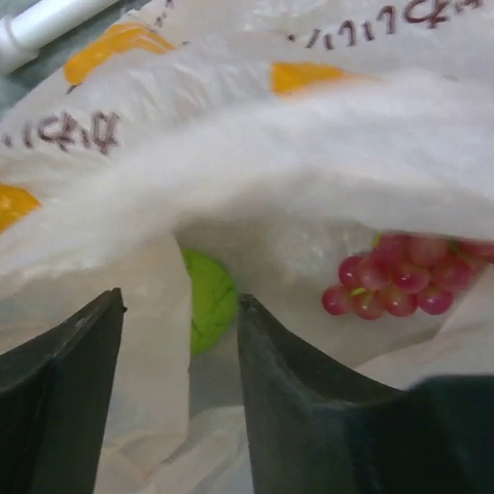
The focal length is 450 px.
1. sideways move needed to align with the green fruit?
right by 1.7 cm
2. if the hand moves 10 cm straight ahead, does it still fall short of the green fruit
no
